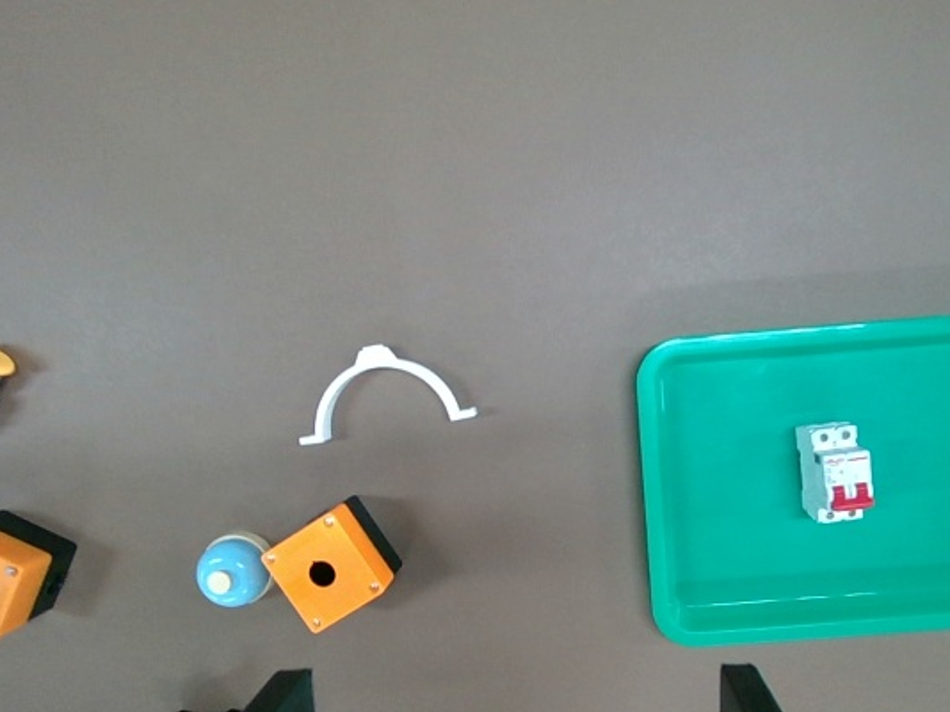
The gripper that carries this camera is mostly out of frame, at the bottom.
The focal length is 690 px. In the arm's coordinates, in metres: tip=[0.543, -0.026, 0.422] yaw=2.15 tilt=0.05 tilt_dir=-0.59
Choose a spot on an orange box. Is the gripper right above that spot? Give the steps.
Orange box: pixel (338, 563)
Spot straight below the gripper: (567, 430)
Error right in the image ≈ -0.182 m
Error up in the image ≈ -0.097 m
Image right, in the arm's axes = (cos(yaw), sin(yaw)) = (cos(2.15), sin(2.15)) = (-0.547, 0.837)
Image up, in the arm's axes = (-sin(yaw), cos(yaw)) = (-0.837, -0.547)
Move = error right · image right + error up · image up = -0.182 · (-0.547, 0.837) + (-0.097) · (-0.837, -0.547) = (0.181, -0.099) m
Target = tip + move = (0.543, -0.026) + (0.181, -0.099) = (0.724, -0.125) m
Distance to move = √(0.181² + (-0.099)²) = 0.206 m
Lined up (within 0.02 m)? 0.206 ≥ 0.02, so no
